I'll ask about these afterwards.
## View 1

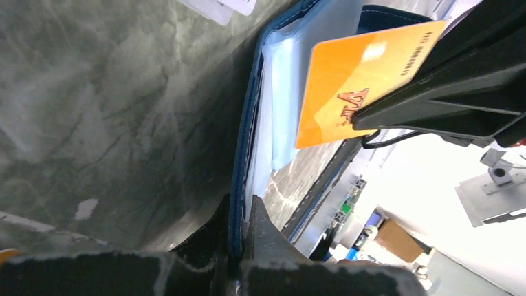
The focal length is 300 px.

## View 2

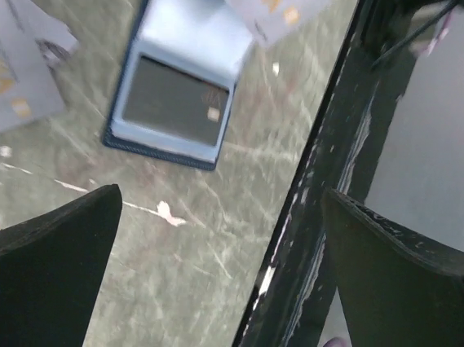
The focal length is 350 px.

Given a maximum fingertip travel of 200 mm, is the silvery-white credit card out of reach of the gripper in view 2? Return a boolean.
False

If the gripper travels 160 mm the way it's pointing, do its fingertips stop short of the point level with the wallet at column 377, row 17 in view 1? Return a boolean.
False

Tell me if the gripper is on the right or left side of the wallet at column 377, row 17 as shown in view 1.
Left.

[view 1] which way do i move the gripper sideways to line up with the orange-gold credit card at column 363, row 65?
Right.

